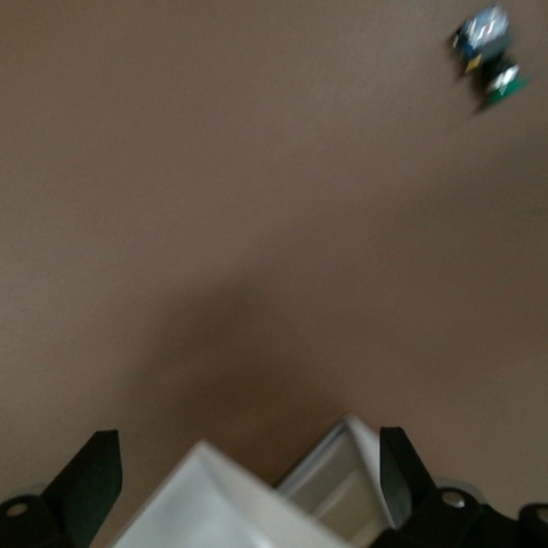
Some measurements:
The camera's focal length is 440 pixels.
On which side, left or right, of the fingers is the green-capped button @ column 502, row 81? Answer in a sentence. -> With the gripper as reference, the green-capped button @ column 502, row 81 sits to the right.
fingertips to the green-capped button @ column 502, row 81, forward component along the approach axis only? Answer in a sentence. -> The remaining forward travel before the fingers are even with the green-capped button @ column 502, row 81 is 0.265 m.
